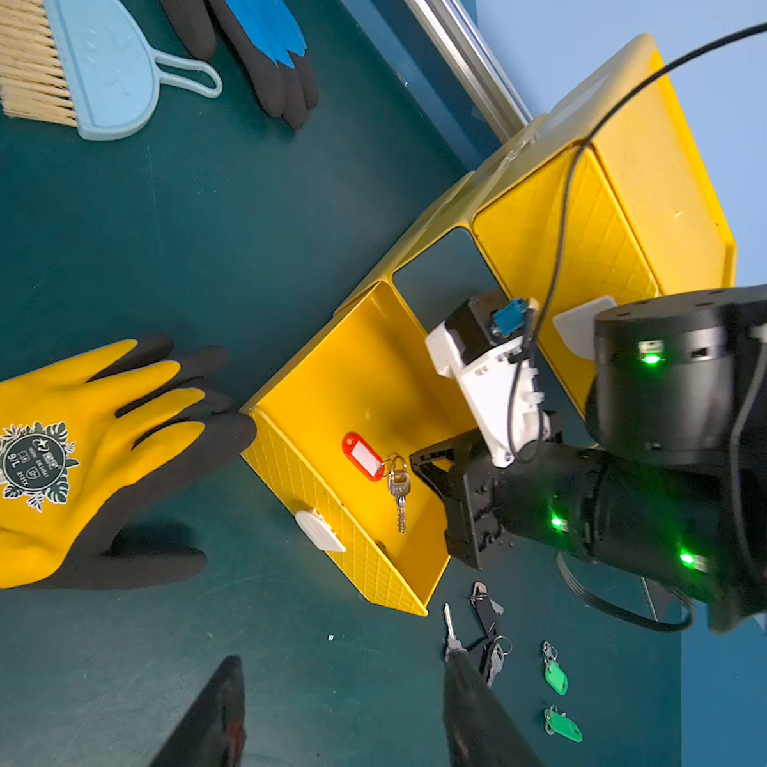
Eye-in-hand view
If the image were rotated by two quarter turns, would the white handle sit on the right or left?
Right
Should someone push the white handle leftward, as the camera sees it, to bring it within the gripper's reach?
No
